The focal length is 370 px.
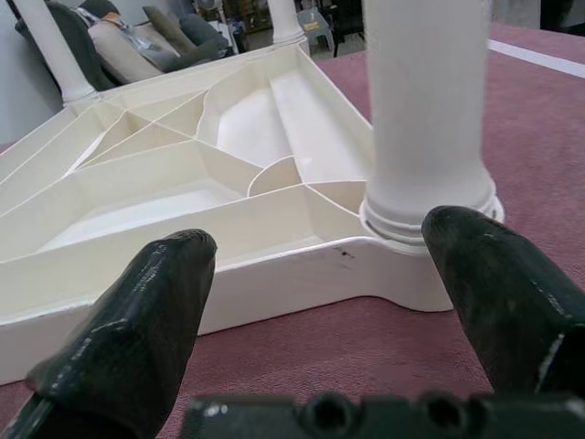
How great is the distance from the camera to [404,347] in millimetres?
128

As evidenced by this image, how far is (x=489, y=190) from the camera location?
12.7 cm

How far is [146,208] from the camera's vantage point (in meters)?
0.274

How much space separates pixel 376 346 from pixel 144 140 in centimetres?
27.1

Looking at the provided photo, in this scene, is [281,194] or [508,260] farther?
[281,194]

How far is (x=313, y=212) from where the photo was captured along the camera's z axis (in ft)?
0.584

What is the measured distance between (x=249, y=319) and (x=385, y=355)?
5.5 cm

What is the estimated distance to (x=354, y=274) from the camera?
0.467 feet

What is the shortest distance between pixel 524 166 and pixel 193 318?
208 mm

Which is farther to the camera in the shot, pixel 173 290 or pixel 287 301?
pixel 287 301

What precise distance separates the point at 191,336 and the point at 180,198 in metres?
0.208

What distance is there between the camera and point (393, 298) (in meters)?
0.142

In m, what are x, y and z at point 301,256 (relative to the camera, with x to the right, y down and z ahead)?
(0.003, 0.015, 0.138)

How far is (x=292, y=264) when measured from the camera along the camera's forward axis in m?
0.139

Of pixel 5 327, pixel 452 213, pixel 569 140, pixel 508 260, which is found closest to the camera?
pixel 508 260

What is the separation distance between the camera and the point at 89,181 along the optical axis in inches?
10.93

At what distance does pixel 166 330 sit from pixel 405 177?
90 millimetres

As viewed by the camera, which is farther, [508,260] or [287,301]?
[287,301]

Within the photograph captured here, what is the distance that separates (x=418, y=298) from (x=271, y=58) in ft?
1.467

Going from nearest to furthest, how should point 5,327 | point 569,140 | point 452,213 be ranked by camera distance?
point 452,213 < point 5,327 < point 569,140

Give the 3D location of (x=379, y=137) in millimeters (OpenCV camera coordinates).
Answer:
(30, -26, 126)

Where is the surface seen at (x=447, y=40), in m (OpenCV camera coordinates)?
(0.041, -0.047, 0.099)

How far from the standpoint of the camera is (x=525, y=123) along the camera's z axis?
0.261 metres
